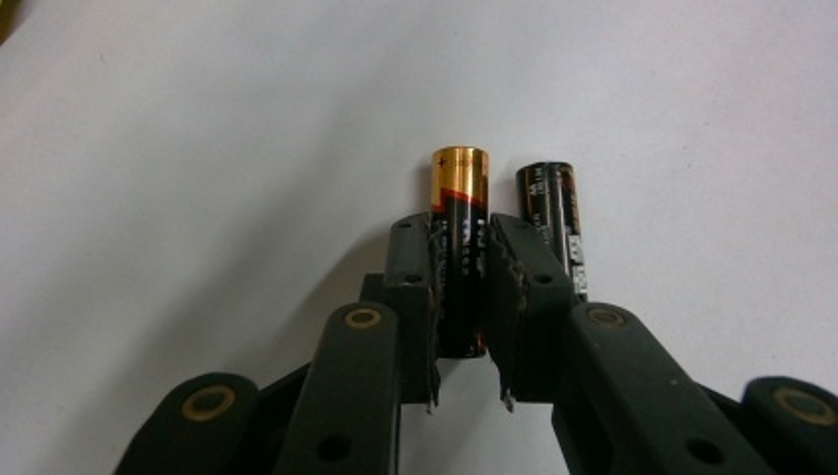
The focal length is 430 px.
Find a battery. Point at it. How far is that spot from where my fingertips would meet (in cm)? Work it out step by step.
Where the fingertips would meet: at (455, 266), depth ~ 11.4 cm
Battery: at (461, 163), depth ~ 9.0 cm
Forward = object depth - fingertip depth = 9.0 - 11.4 = -2.4 cm
Right of the fingertips ~ -0.1 cm
Down from the fingertips ~ -2.3 cm
Straight-line distance = sqrt(forward**2 + right**2 + down**2) = sqrt((-2.4)**2 + (-0.1)**2 + (-2.3)**2) = 3.3 cm
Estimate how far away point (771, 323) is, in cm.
11.3
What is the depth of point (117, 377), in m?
0.103
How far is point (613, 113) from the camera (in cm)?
11.9
